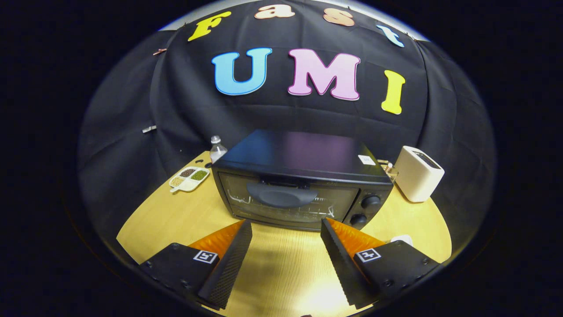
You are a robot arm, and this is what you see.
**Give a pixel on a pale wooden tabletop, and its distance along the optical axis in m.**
(x=281, y=264), 0.218 metres

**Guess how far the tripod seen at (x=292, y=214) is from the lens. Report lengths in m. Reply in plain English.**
I don't see a tripod.

